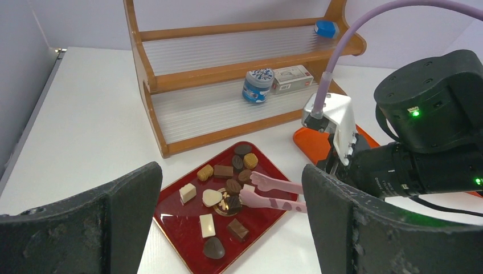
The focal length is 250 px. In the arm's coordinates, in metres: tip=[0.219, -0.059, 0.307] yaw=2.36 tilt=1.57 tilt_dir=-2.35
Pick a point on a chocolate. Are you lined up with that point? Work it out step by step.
Chocolate: at (235, 228)
Spot straight below the gripper: (199, 268)
Error right in the picture ≈ 0.052 m
Error up in the picture ≈ 0.061 m
Picture right, in the arm's axes = (cos(yaw), sin(yaw)) = (cos(2.36), sin(2.36)) = (-0.710, 0.704)
Picture up, in the arm's axes = (-sin(yaw), cos(yaw)) = (-0.704, -0.710)
Move = error right · picture right + error up · picture up = 0.052 · (-0.710, 0.704) + 0.061 · (-0.704, -0.710) = (-0.080, -0.007) m
New position = tip + move = (0.219, -0.059) + (-0.080, -0.007) = (0.139, -0.066) m
Distance to move = √((-0.080)² + (-0.007)²) = 0.080 m
Lined up (within 0.02 m)? 0.080 ≥ 0.02, so no
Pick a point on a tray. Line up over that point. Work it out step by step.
Tray: at (176, 218)
Spot straight below the gripper: (199, 268)
Error right in the picture ≈ -0.046 m
Error up in the picture ≈ 0.074 m
Picture right, in the arm's axes = (cos(yaw), sin(yaw)) = (cos(2.36), sin(2.36)) = (-0.710, 0.704)
Picture up, in the arm's axes = (-sin(yaw), cos(yaw)) = (-0.704, -0.710)
Move = error right · picture right + error up · picture up = -0.046 · (-0.710, 0.704) + 0.074 · (-0.704, -0.710) = (-0.019, -0.085) m
New position = tip + move = (0.219, -0.059) + (-0.019, -0.085) = (0.200, -0.144) m
Distance to move = √((-0.019)² + (-0.085)²) = 0.087 m
Lined up already (within 0.02 m)? 0.087 ≥ 0.02, so no
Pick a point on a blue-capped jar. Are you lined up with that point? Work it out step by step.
Blue-capped jar: at (258, 79)
Spot straight below the gripper: (199, 268)
Error right in the picture ≈ 0.083 m
Error up in the picture ≈ 0.366 m
Picture right, in the arm's axes = (cos(yaw), sin(yaw)) = (cos(2.36), sin(2.36)) = (-0.710, 0.704)
Picture up, in the arm's axes = (-sin(yaw), cos(yaw)) = (-0.704, -0.710)
Move = error right · picture right + error up · picture up = 0.083 · (-0.710, 0.704) + 0.366 · (-0.704, -0.710) = (-0.317, -0.201) m
New position = tip + move = (0.219, -0.059) + (-0.317, -0.201) = (-0.098, -0.260) m
Distance to move = √((-0.317)² + (-0.201)²) = 0.375 m
Lined up (within 0.02 m)? 0.375 ≥ 0.02, so no
